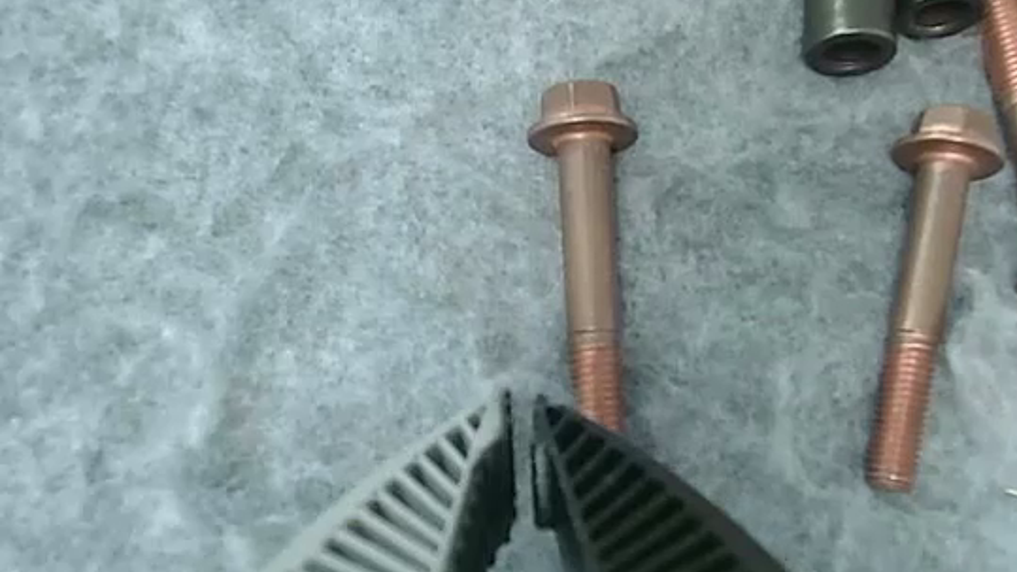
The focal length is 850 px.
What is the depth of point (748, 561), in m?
0.09
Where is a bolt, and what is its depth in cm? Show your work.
Position in the image: (587, 242)
Endpoints: (573, 378), (585, 82)
Apparent size = √((585 - 573)² + (378 - 82)²) = 296 px
Actual size ≈ 5.4 cm
Distance = focal length × actual size / apparent size = 850 × 5.4 / 296 = 15.5 cm
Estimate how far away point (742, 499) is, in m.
0.15
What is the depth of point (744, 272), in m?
0.16
